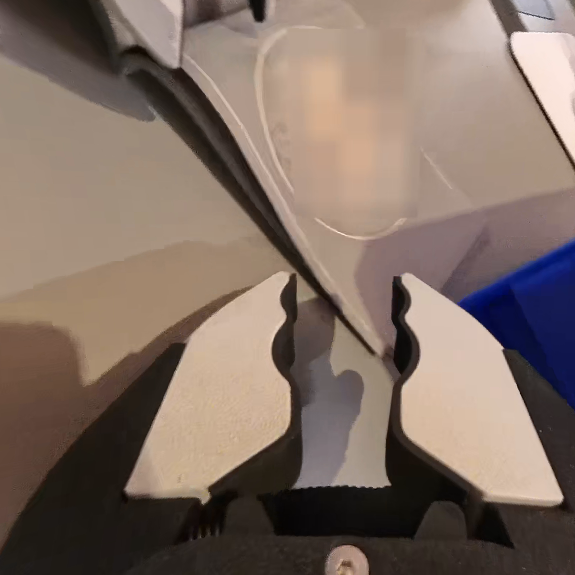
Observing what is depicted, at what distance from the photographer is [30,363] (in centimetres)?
13.8

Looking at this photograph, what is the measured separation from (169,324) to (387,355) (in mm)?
101

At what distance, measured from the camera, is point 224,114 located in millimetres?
170

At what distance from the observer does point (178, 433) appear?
7.4cm

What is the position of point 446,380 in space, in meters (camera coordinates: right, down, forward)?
(0.036, 0.021, 0.079)

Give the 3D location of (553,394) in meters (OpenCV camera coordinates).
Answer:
(0.057, 0.023, 0.073)

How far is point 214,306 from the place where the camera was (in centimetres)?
16.5

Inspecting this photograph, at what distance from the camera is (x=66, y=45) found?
18.1 cm

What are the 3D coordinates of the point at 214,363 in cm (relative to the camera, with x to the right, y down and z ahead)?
(-1.5, 1.8, 9.0)

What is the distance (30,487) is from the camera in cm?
12.8

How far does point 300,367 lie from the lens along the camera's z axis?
0.554 feet

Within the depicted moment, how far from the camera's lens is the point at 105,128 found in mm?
174

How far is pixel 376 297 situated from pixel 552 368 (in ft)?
0.303

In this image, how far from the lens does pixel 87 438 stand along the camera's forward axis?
7.6cm
